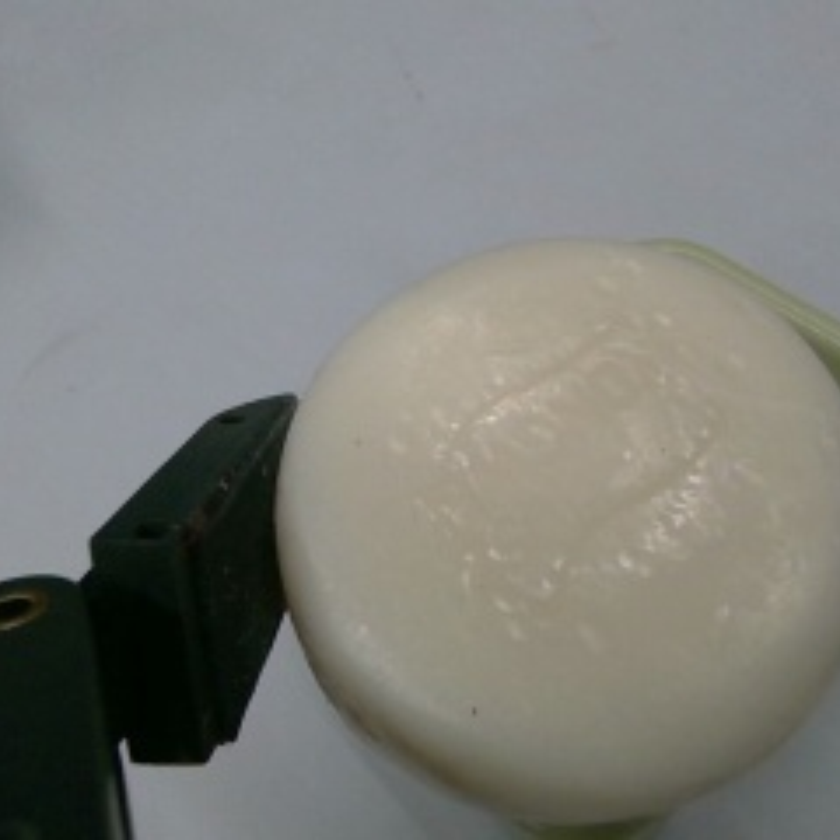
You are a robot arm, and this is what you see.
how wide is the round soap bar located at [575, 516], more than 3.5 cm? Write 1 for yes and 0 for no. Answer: 1
